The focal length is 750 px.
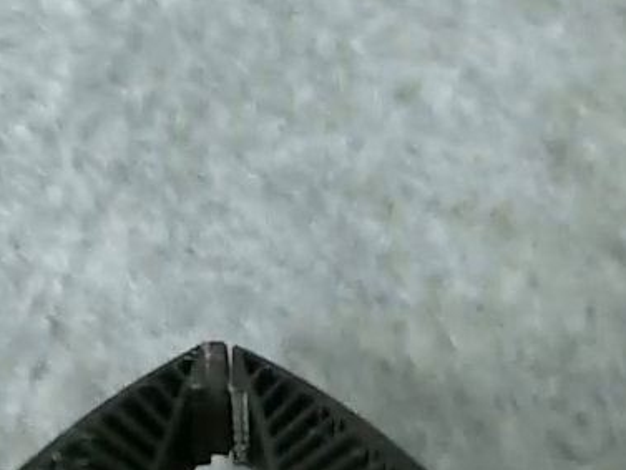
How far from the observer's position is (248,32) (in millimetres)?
155

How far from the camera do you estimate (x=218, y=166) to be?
0.491 feet

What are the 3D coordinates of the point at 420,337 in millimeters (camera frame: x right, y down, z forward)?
(20, 19, 143)

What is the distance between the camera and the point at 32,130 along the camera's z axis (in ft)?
0.494

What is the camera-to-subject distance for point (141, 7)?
15.6 cm

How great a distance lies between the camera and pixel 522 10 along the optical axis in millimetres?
157

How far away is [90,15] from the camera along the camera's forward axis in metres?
0.156

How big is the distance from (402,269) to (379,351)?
16 mm

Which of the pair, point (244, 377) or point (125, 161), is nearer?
point (244, 377)

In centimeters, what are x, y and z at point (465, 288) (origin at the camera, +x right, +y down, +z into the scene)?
(2.9, 1.0, 14.5)

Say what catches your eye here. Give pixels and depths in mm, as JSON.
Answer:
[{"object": "bare grey table", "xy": [412, 103], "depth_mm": 153}]

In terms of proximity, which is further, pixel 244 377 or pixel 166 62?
pixel 166 62

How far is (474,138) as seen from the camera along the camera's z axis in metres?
0.151

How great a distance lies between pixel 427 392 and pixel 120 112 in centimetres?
8.2

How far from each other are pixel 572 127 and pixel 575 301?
0.034 metres

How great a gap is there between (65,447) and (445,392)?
7.2 centimetres

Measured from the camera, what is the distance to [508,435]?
14.0 centimetres
